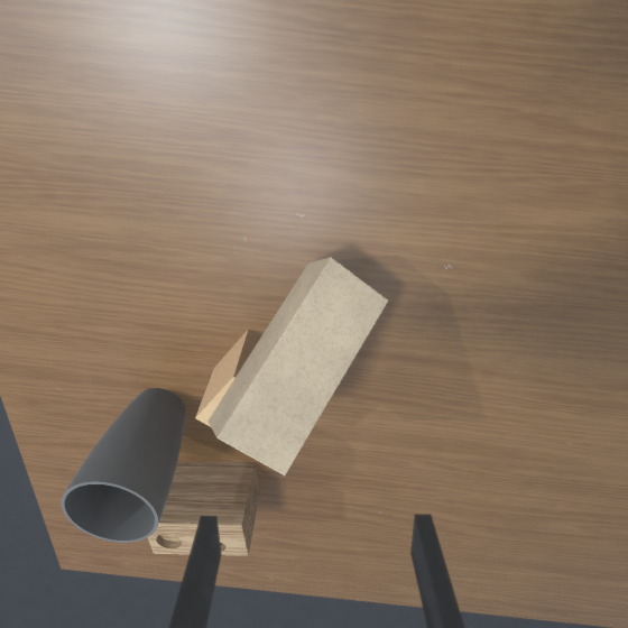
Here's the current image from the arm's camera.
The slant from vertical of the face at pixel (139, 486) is 0 deg.
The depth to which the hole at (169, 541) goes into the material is 6 millimeters.
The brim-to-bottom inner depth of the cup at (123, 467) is 87 millimeters.
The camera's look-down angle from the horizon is 58 deg.
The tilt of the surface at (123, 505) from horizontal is 87 deg.
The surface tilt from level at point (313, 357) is 38 deg.
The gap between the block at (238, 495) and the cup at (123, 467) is 34 millimeters.
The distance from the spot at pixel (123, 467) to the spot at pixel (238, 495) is 112 millimeters.
